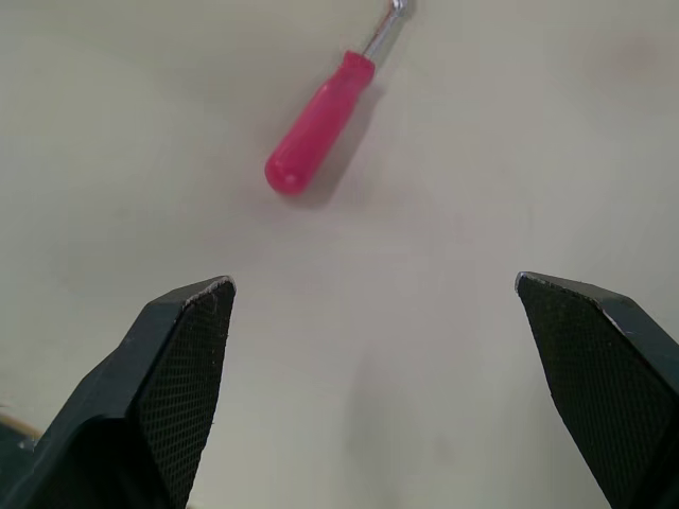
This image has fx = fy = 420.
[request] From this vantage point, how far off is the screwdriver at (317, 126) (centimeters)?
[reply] It's roughly 19 cm from the lens.
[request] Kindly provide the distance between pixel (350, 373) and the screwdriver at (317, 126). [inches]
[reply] Looks like 4 in.
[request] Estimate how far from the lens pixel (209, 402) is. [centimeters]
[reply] The camera is 8 cm from pixel (209, 402).
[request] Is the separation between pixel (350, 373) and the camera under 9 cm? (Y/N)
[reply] N
